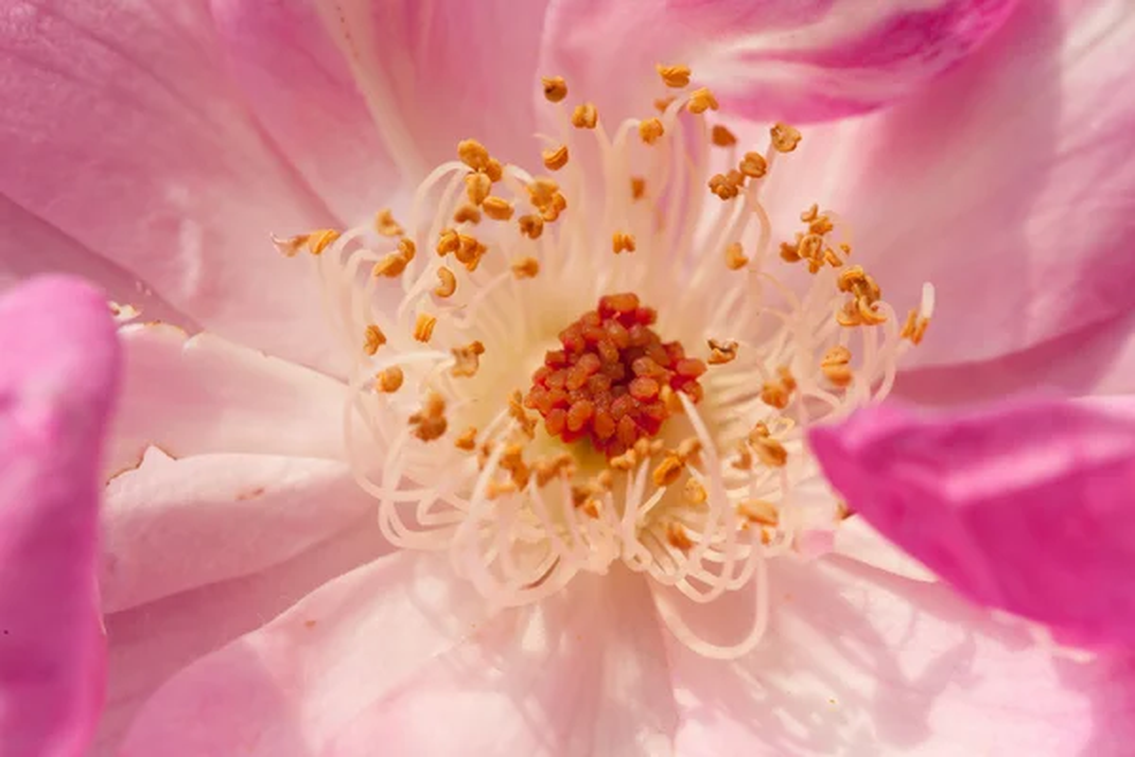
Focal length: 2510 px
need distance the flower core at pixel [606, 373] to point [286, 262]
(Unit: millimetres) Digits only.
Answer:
11
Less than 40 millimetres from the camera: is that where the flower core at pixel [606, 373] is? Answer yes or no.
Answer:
No.
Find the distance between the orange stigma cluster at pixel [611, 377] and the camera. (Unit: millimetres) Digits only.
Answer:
83
